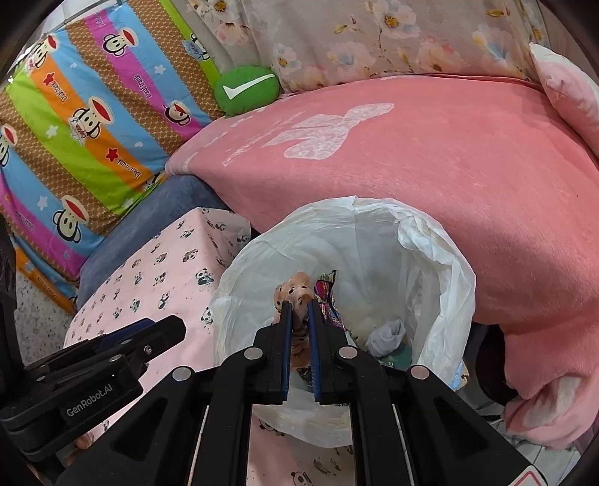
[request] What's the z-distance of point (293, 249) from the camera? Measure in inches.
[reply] 12.3 in
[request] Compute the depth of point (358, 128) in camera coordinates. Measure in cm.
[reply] 36.8 cm
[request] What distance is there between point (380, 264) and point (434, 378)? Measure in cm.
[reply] 25.2 cm
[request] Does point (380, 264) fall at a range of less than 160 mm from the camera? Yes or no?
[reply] no
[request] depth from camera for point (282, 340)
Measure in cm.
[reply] 8.7 cm
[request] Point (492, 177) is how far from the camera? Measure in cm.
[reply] 18.5 cm
